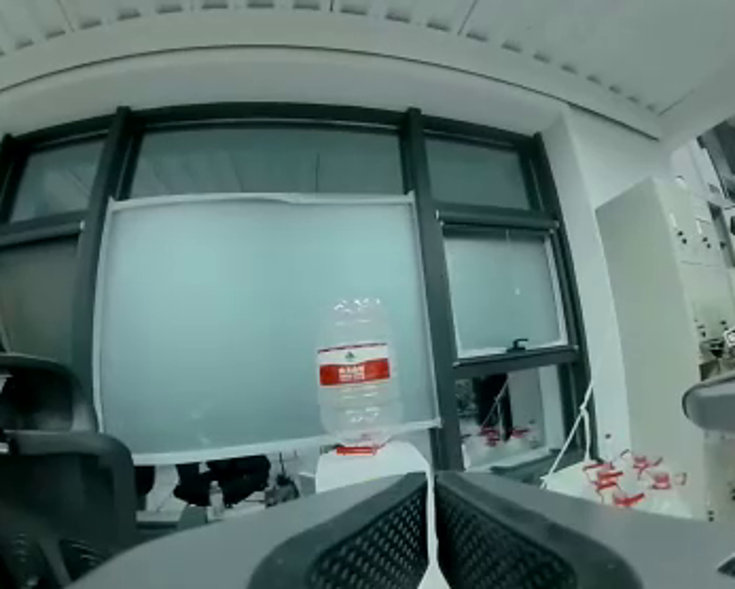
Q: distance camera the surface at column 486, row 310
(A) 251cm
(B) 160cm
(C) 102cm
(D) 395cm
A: (B) 160cm
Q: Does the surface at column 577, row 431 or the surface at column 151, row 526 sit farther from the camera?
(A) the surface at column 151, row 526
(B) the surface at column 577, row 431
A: (B) the surface at column 577, row 431
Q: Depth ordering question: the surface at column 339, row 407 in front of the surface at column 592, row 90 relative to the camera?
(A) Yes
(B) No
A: (A) Yes
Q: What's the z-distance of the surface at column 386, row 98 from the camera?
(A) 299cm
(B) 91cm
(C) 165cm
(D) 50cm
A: (C) 165cm
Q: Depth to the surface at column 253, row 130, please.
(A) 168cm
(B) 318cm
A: (A) 168cm
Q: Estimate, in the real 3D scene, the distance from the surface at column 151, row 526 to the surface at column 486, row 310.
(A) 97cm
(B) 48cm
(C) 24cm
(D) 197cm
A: (D) 197cm
